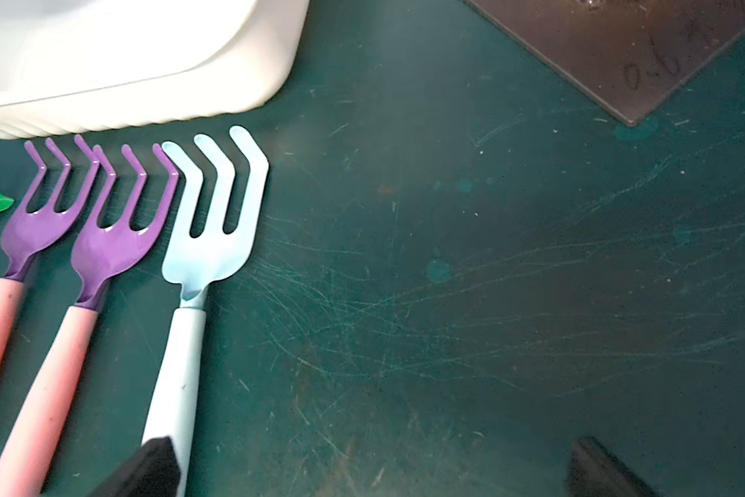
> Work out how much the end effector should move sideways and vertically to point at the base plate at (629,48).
Right 14.4 centimetres / up 6.2 centimetres
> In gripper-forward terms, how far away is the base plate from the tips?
Around 19.1 centimetres
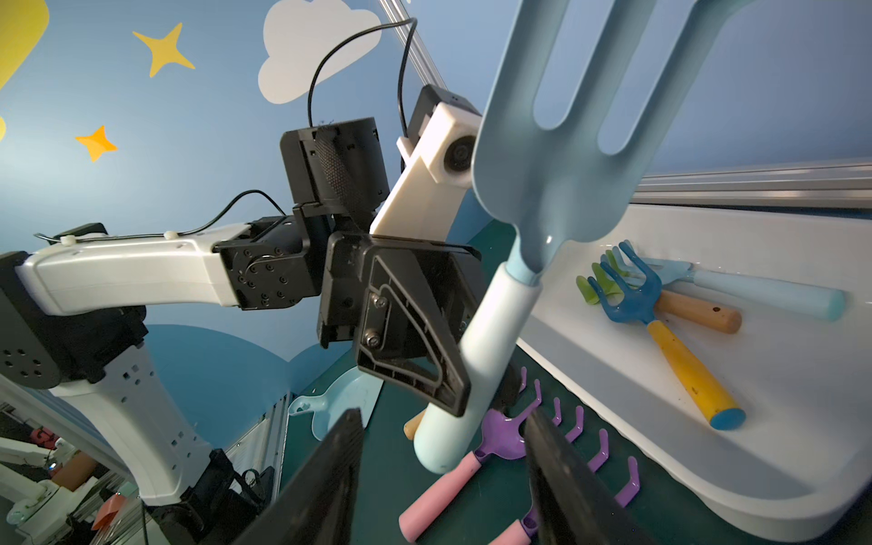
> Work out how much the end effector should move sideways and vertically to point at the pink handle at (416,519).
Left 2.1 centimetres / down 28.3 centimetres
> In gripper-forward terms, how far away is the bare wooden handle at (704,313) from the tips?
Around 19.9 centimetres
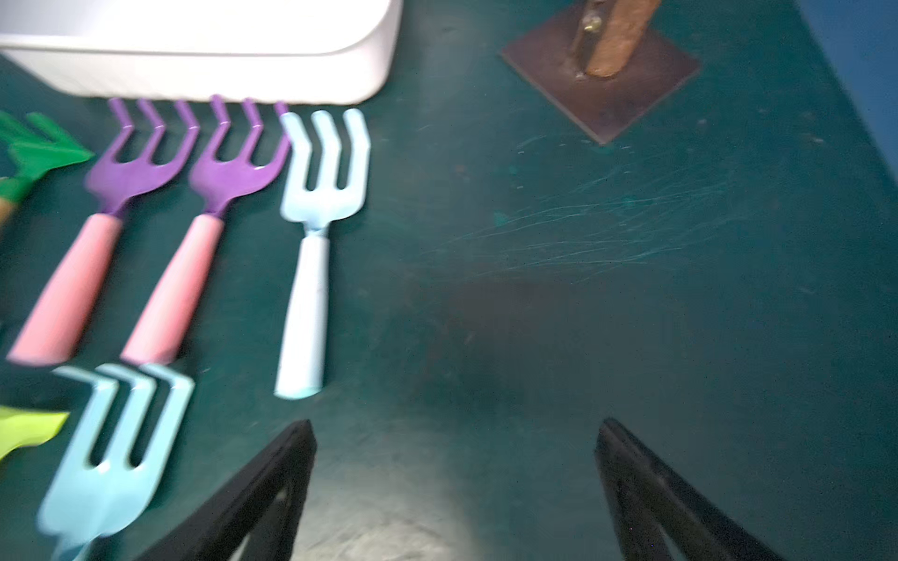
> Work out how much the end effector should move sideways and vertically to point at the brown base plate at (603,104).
Right 15.0 centimetres / up 8.5 centimetres
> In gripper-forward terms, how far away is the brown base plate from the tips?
Around 28.1 centimetres
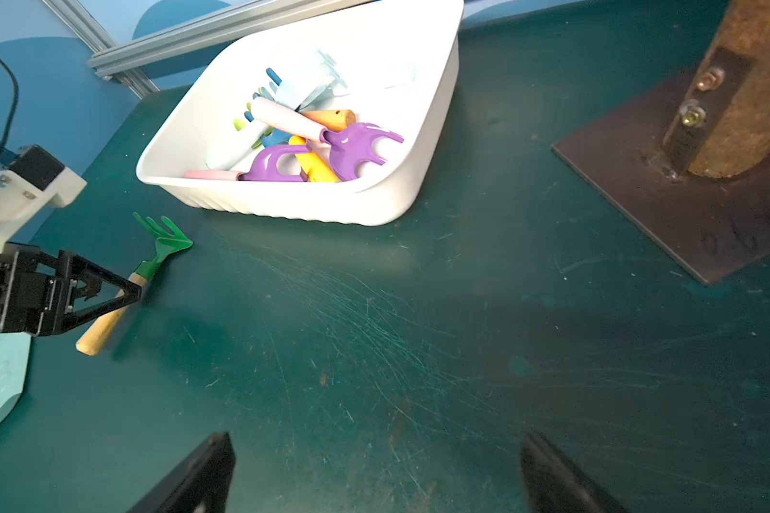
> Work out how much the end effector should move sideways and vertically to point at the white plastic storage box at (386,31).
Right 1.8 centimetres / up 15.8 centimetres
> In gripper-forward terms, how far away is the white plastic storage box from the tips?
Around 39.3 centimetres
